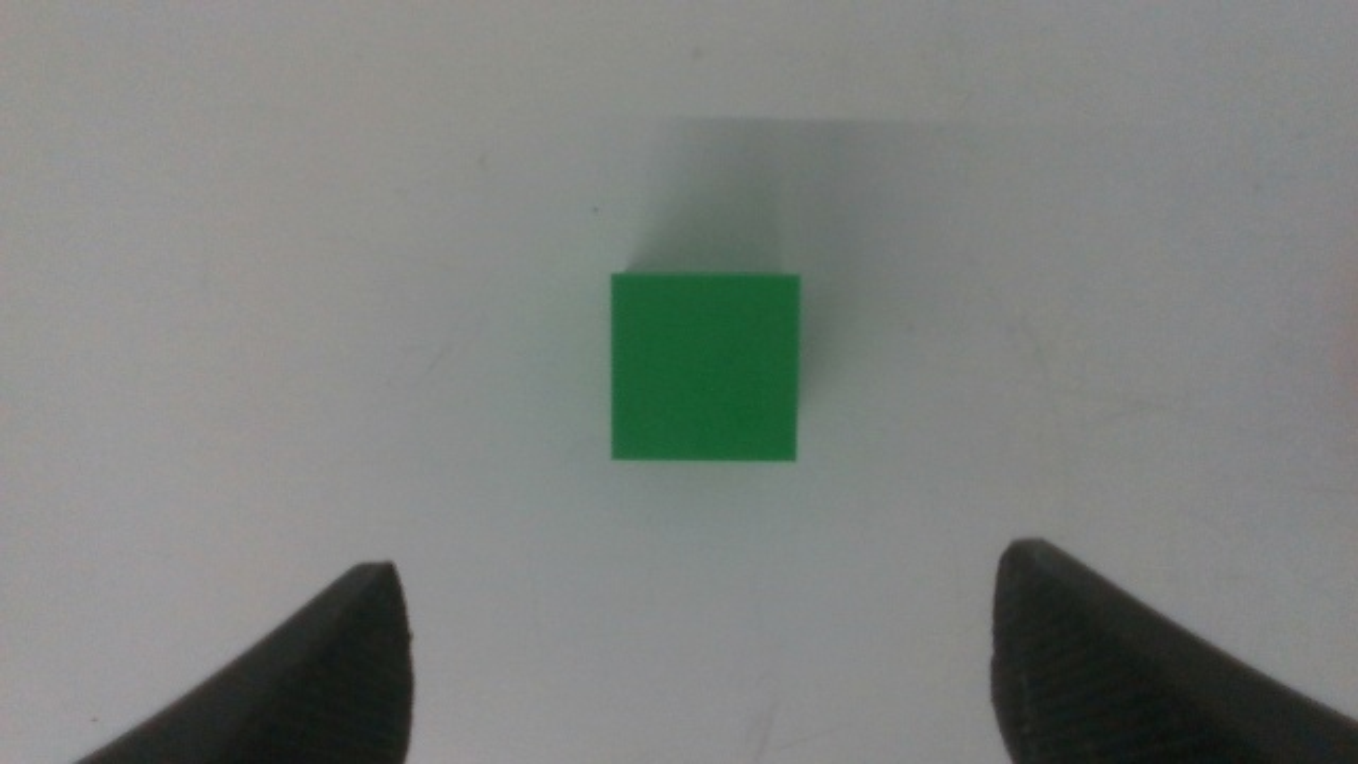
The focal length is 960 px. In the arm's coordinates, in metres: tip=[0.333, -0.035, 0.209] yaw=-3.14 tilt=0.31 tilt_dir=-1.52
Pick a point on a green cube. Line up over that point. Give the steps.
Green cube: at (707, 366)
Spot straight below the gripper: (710, 459)
Error right in the image ≈ 0.000 m
Error up in the image ≈ 0.024 m
Image right, in the arm's axes = (cos(yaw), sin(yaw)) = (cos(-3.14), sin(-3.14)) = (-1.000, -0.002)
Image up, in the arm's axes = (-sin(yaw), cos(yaw)) = (0.002, -1.000)
Move = error right × image right + error up × image up = 0.000 × (-1.000, -0.002) + 0.024 × (0.002, -1.000) = (0.000, -0.024) m
New position = tip + move = (0.333, -0.035) + (0.000, -0.024) = (0.333, -0.059) m
Length of the move = √(0.000² + (-0.024)²) = 0.024 m
Lined up before the move (within 0.02 m)? 0.024 ≥ 0.02, so no
